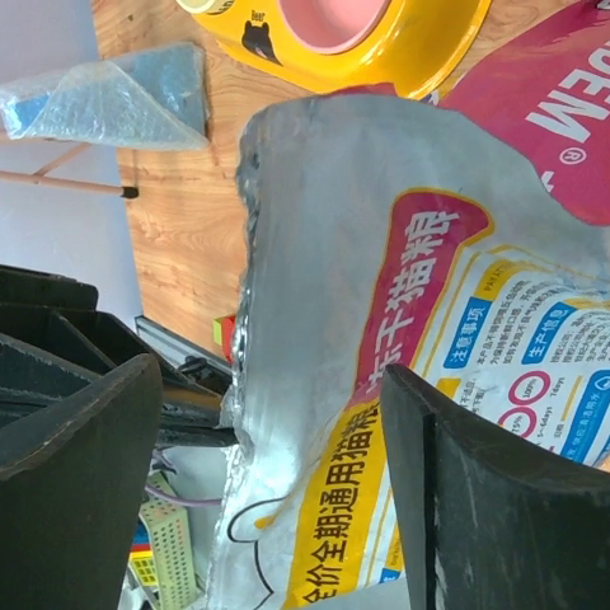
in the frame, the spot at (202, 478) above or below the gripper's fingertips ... below
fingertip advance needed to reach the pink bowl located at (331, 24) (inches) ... 13.7
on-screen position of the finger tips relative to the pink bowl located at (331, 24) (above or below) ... below
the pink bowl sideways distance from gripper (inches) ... 1.4 right
